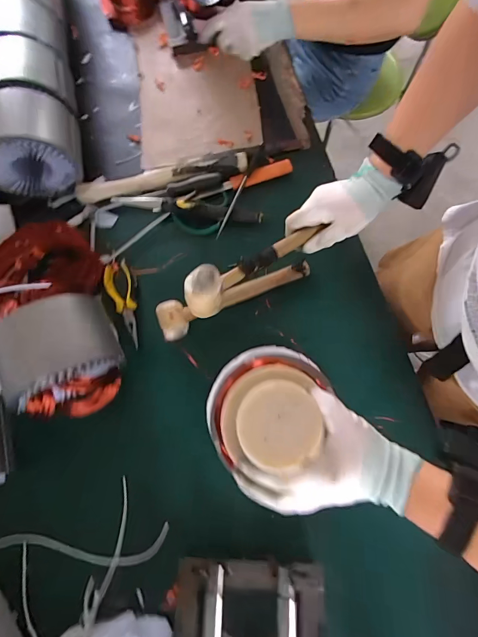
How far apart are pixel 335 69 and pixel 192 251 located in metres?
0.789

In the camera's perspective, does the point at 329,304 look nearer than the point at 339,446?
No

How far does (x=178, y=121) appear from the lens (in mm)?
741

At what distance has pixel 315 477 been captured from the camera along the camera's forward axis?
0.339 m

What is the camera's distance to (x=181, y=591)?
0.516 m

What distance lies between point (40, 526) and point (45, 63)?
0.783m

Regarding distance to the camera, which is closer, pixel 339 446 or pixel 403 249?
pixel 339 446

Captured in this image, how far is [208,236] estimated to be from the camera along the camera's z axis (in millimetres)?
644

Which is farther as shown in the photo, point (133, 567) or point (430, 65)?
point (133, 567)

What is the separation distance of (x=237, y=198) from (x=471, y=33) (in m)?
0.397

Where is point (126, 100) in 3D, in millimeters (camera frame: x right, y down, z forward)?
(-252, -495, 772)

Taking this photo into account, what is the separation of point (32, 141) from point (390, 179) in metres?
0.548

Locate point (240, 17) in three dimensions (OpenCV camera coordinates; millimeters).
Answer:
(4, -565, 623)

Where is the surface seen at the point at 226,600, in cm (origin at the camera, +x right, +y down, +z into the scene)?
(-1.5, 37.3, 49.4)

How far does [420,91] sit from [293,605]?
663 mm

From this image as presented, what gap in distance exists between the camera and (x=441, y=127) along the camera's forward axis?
430 millimetres

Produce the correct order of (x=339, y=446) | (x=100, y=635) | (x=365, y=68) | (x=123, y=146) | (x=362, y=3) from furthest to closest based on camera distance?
(x=365, y=68) > (x=123, y=146) > (x=362, y=3) > (x=100, y=635) > (x=339, y=446)

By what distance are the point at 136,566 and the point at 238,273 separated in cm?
44.8

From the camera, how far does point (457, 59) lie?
1.145ft

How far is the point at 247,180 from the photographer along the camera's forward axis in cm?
65.6

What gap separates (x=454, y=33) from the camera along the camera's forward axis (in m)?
0.325

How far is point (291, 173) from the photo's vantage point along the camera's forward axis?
65.5 centimetres

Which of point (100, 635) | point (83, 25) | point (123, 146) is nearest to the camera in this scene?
point (100, 635)
